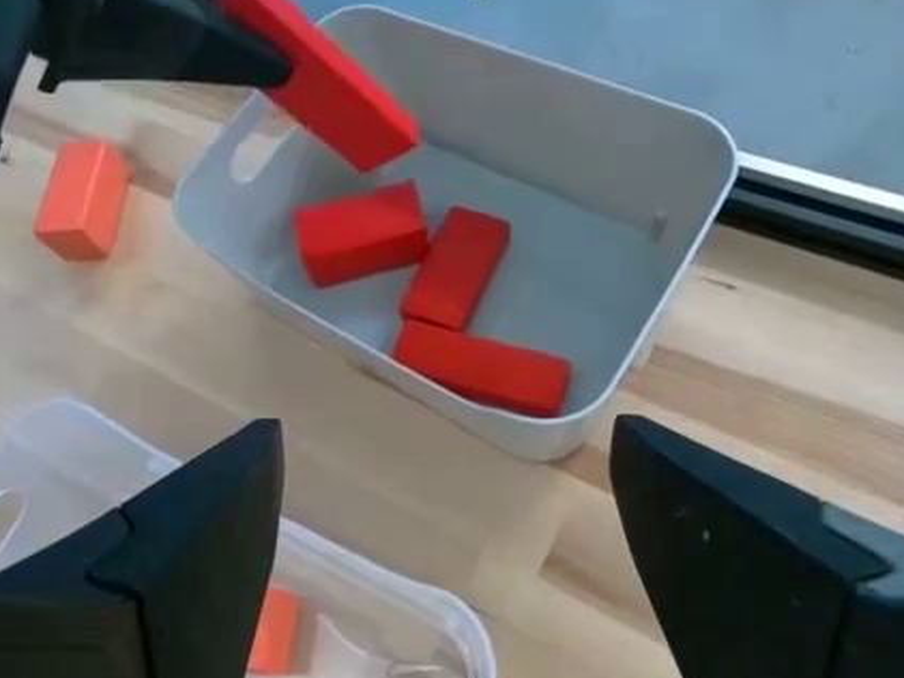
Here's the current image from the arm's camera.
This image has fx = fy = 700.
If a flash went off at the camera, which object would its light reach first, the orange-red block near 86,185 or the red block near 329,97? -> the red block
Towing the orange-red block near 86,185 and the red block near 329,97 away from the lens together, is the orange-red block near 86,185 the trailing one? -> no
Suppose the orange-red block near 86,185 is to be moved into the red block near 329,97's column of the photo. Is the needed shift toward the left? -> no
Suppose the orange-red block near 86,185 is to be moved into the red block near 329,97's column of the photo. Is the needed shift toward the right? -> yes
